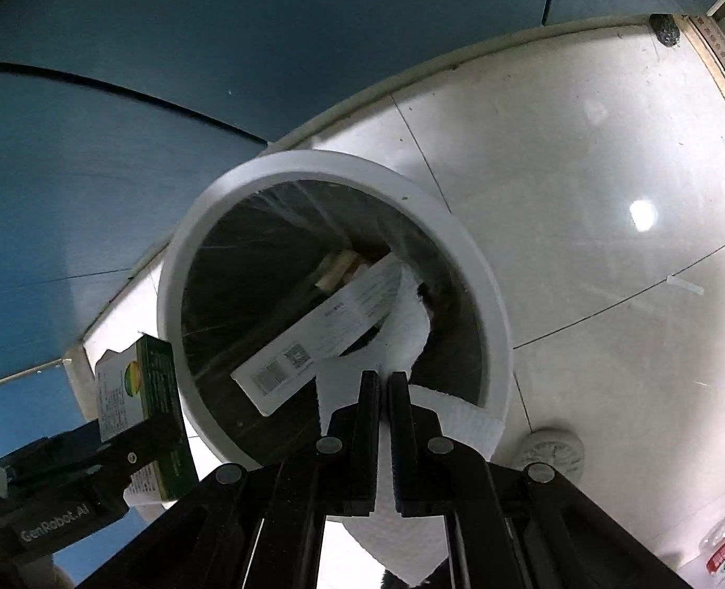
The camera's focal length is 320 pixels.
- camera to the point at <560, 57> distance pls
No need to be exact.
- 0.28m
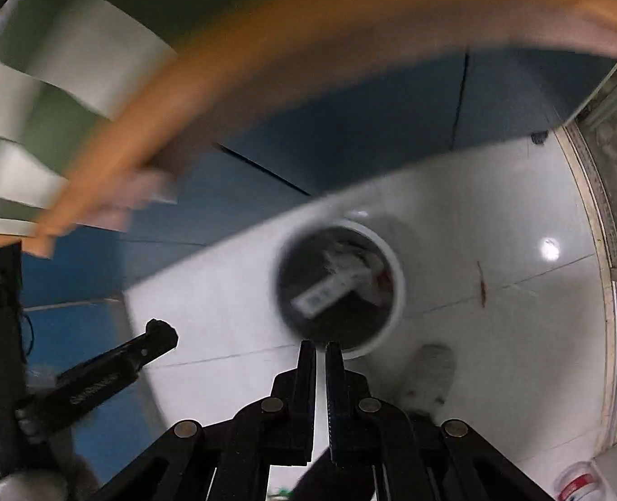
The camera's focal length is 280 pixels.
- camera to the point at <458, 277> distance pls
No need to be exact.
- 0.63m
